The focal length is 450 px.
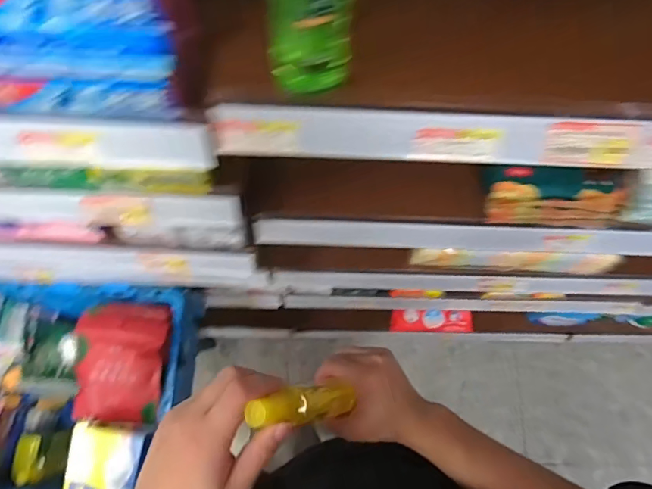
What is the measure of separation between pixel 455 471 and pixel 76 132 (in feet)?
1.541

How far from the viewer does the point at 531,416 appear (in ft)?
5.223

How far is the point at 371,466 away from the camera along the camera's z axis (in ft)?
1.531

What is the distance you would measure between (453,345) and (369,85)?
1.236 meters

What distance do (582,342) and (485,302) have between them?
698 millimetres

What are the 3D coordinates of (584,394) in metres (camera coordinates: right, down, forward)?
(0.924, 0.536, 1.597)

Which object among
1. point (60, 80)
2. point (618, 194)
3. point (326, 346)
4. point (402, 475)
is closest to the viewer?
point (60, 80)

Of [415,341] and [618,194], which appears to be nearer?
[618,194]

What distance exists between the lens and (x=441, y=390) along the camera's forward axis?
5.110ft

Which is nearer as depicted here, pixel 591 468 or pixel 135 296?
pixel 135 296

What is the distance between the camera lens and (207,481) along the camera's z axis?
312 millimetres

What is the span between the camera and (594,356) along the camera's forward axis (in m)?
1.599

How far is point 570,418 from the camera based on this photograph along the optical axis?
1.587 metres

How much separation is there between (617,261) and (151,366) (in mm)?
843

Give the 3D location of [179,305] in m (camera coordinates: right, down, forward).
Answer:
(-0.281, 0.117, 0.855)

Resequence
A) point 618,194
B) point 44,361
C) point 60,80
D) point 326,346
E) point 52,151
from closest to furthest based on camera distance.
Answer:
point 60,80, point 52,151, point 618,194, point 44,361, point 326,346

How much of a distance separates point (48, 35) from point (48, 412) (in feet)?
3.222

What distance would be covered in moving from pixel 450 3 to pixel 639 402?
1723 mm

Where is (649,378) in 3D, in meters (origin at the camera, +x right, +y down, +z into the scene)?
(1.199, 0.499, 1.656)

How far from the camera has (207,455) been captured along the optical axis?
31.2 cm

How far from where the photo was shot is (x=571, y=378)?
1.609 meters

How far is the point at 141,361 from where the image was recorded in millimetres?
798
